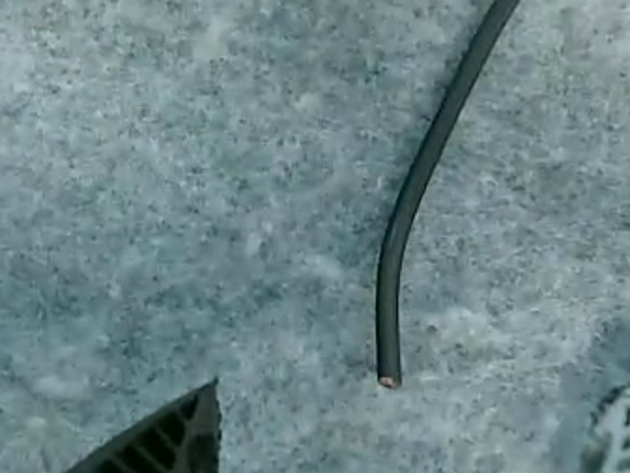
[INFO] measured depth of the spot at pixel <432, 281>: 205 millimeters
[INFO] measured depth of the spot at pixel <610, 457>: 108 millimeters
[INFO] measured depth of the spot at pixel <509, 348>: 192 millimeters
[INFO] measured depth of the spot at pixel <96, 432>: 208 millimeters
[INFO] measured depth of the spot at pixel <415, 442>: 188 millimeters
